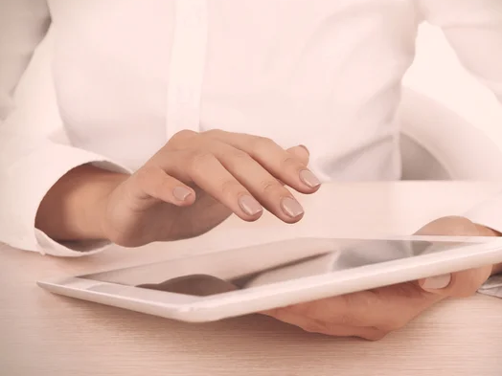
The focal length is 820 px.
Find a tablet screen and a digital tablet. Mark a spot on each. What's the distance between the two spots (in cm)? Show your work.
Tablet screen: pixel (271, 263), depth ≈ 50.2 cm
Digital tablet: pixel (284, 275), depth ≈ 44.9 cm
Gap across the image ≈ 0.8 cm
Depth gap = 50.2 − 44.9 = 5.3 cm
Distance = √(gap across the image² + depth gap²) = √(0.8² + 5.3²) = 5.4 cm
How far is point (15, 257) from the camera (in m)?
0.722
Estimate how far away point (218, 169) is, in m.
0.597
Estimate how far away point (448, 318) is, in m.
0.568
